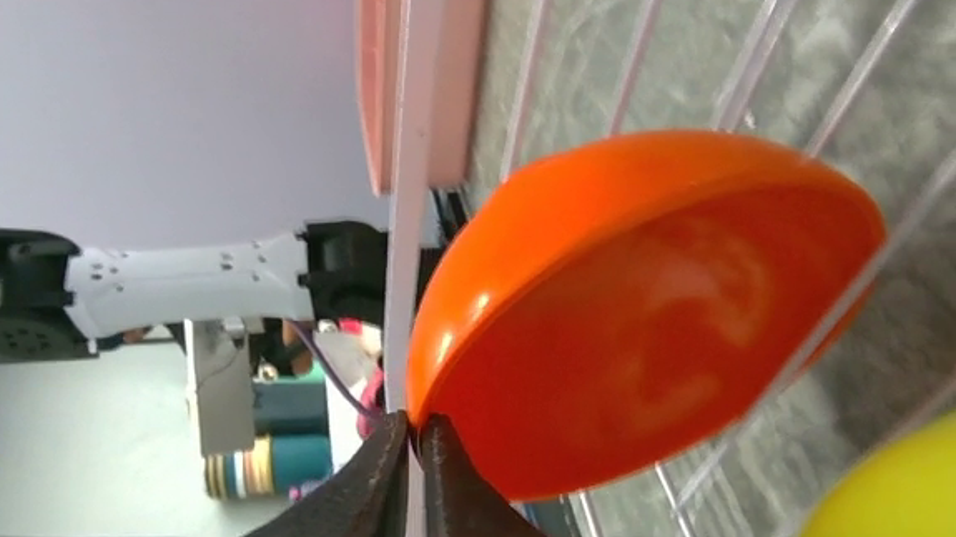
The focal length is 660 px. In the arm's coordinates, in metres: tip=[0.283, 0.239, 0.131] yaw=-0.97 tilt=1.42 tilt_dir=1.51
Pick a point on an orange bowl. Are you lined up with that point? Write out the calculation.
Orange bowl: pixel (634, 285)
Going straight down, the gripper lands at: (876, 394)
Gap right in the image ≈ -0.020 m
Gap up in the image ≈ 0.029 m
Image right, in the arm's axes = (cos(yaw), sin(yaw)) = (cos(-0.97), sin(-0.97)) = (0.565, -0.825)
Image up, in the arm's axes = (-sin(yaw), cos(yaw)) = (0.825, 0.565)
Move = gap right × image right + gap up × image up = -0.020 × (0.565, -0.825) + 0.029 × (0.825, 0.565) = (0.013, 0.033) m
Goal = tip + move = (0.283, 0.239) + (0.013, 0.033) = (0.296, 0.272) m
Distance to move = √(0.013² + 0.033²) = 0.035 m
Lined up (within 0.02 m)? 0.035 ≥ 0.02, so no
